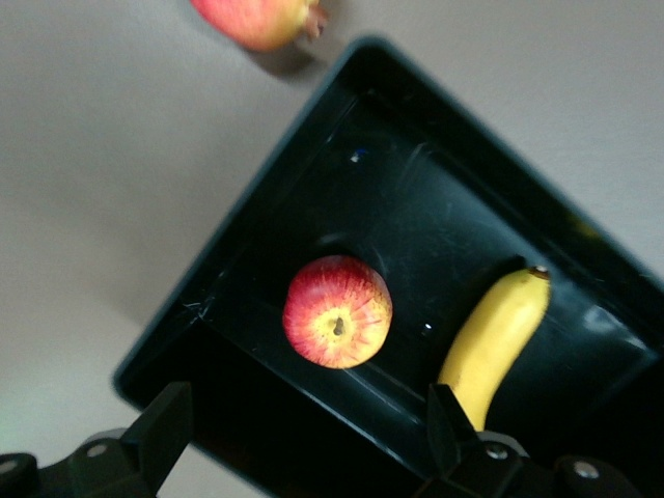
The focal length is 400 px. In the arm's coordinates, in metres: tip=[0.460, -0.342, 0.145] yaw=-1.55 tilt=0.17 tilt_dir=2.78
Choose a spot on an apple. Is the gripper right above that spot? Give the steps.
Apple: at (337, 312)
Spot straight below the gripper: (327, 319)
Offset right in the image ≈ 0.007 m
Offset up in the image ≈ 0.004 m
Image right, in the arm's axes = (cos(yaw), sin(yaw)) = (cos(-1.55), sin(-1.55)) = (0.021, -1.000)
Image up, in the arm's axes = (-sin(yaw), cos(yaw)) = (1.000, 0.021)
Move = offset right × image right + offset up × image up = 0.007 × (0.021, -1.000) + 0.004 × (1.000, 0.021) = (0.004, -0.007) m
Target = tip + move = (0.460, -0.342) + (0.004, -0.007) = (0.464, -0.349) m
Distance to move = √(0.004² + (-0.007)²) = 0.008 m
Lined up (within 0.02 m)? 0.008 < 0.02, so yes
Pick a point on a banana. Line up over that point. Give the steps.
Banana: at (497, 334)
Spot straight below the gripper: (327, 319)
Offset right in the image ≈ 0.114 m
Offset up in the image ≈ -0.023 m
Image right, in the arm's axes = (cos(yaw), sin(yaw)) = (cos(-1.55), sin(-1.55)) = (0.021, -1.000)
Image up, in the arm's axes = (-sin(yaw), cos(yaw)) = (1.000, 0.021)
Move = offset right × image right + offset up × image up = 0.114 × (0.021, -1.000) + (-0.023) × (1.000, 0.021) = (-0.021, -0.114) m
Target = tip + move = (0.460, -0.342) + (-0.021, -0.114) = (0.439, -0.456) m
Distance to move = √((-0.021)² + (-0.114)²) = 0.116 m
Already lined up (within 0.02 m)? 0.116 ≥ 0.02, so no
